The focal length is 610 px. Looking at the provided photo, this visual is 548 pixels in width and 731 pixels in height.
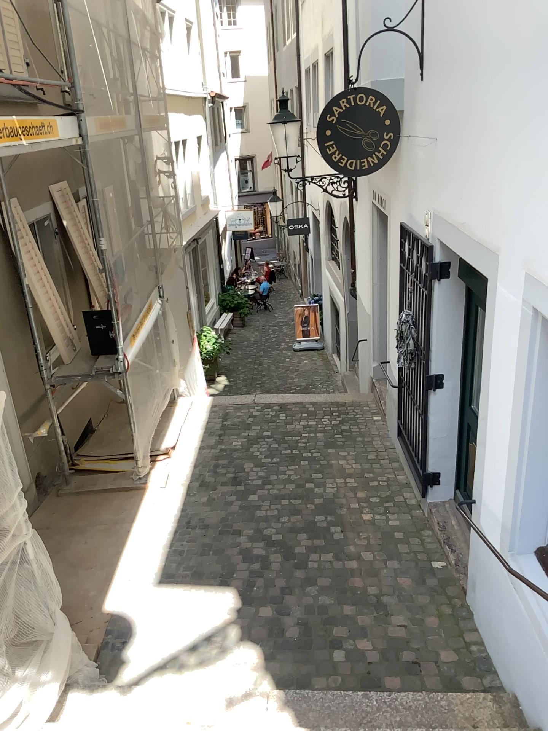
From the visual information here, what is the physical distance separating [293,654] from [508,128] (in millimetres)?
2952

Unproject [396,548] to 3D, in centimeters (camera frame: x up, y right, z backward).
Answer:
(-139, 91, -455)

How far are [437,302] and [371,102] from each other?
1500 millimetres

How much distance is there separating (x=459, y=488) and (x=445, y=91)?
9.48 ft

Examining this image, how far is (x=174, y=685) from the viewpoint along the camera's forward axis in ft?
10.6

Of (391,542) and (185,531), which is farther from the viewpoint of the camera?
(185,531)

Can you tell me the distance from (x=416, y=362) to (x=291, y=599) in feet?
6.71

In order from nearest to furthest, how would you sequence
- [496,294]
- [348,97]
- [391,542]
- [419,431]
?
[496,294] → [348,97] → [391,542] → [419,431]

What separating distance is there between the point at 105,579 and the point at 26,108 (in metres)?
3.15

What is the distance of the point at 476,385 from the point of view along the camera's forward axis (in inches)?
175

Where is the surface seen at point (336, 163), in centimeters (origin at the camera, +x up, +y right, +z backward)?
(148, 45, -446)

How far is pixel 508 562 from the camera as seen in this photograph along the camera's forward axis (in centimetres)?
300

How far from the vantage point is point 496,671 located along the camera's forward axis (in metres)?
3.28

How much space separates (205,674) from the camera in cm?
332

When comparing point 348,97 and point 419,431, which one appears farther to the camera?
point 419,431

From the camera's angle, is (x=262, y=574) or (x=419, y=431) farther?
(x=419, y=431)

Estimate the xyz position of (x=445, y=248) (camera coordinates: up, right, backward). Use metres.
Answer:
(0.81, 1.19, -4.25)

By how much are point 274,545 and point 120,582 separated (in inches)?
45.8

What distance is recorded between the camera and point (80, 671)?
3334 millimetres

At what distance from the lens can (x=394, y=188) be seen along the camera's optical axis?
16.4 ft

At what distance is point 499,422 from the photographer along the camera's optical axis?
9.81 ft

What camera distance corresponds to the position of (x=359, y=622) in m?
3.75

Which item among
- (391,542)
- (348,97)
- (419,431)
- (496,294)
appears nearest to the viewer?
(496,294)
